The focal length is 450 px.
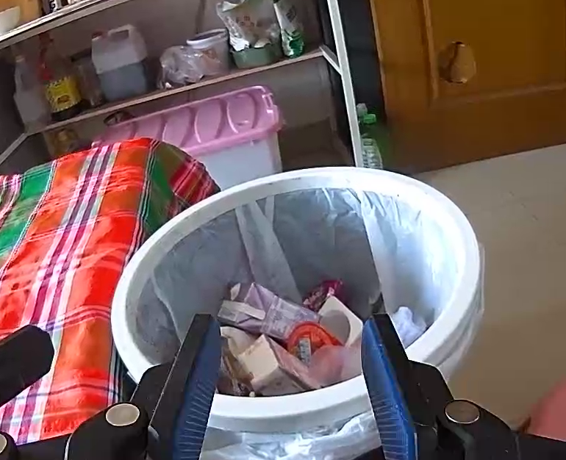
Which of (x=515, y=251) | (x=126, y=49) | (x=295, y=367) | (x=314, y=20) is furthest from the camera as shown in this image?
(x=314, y=20)

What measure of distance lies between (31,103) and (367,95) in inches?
40.59

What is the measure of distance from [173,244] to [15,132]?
119.4 cm

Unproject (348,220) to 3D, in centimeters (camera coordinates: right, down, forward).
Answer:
(5.6, -0.8, 38.4)

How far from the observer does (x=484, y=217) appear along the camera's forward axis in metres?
1.10

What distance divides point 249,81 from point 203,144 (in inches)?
17.38

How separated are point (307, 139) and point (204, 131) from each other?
21.13 inches

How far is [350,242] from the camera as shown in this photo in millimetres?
394

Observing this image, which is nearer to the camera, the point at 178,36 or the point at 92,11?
the point at 92,11

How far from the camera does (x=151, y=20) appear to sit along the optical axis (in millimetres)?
1280

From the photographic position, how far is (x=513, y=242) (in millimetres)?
997

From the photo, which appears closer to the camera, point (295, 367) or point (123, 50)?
point (295, 367)

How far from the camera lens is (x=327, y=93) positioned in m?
1.45

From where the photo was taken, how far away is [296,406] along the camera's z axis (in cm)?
19.2

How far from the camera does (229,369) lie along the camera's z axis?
0.894 feet

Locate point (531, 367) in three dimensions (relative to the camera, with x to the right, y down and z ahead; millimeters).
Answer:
(459, 258, 720)

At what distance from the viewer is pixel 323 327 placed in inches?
14.19

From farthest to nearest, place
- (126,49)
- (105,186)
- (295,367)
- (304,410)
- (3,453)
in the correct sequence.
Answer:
(126,49) > (105,186) > (295,367) > (304,410) > (3,453)

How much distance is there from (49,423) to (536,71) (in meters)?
1.43

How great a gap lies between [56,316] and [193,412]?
0.25 meters

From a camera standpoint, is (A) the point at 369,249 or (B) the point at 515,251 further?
(B) the point at 515,251

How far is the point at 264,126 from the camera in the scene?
1.02 m

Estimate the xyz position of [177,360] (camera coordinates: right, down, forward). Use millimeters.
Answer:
(-24, 30, 98)
